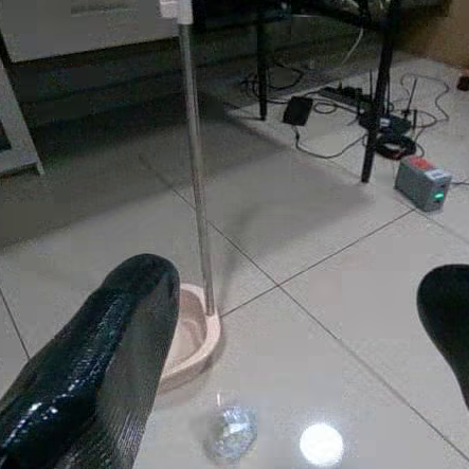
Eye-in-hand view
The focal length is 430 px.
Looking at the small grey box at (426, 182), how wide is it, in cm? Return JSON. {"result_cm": 16.4}
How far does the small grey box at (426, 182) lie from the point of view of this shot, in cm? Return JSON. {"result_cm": 119.8}
